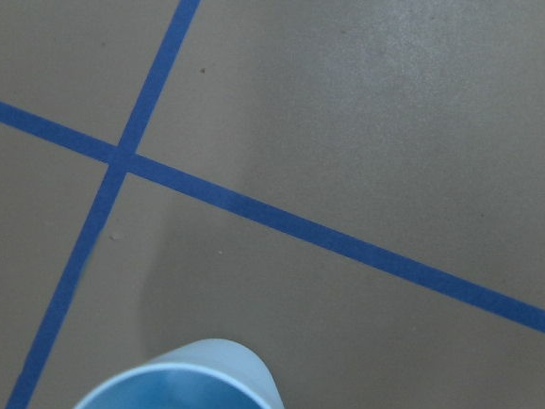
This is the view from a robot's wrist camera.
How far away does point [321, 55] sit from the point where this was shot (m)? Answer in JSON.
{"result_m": 0.218}

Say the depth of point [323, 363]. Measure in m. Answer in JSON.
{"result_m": 0.205}

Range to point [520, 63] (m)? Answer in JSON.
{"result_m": 0.215}

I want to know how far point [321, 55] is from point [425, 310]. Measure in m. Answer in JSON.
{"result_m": 0.134}

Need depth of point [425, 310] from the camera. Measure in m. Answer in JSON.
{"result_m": 0.206}

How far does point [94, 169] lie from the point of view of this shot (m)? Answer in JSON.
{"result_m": 0.215}

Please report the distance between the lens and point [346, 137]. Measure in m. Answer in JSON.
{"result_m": 0.214}

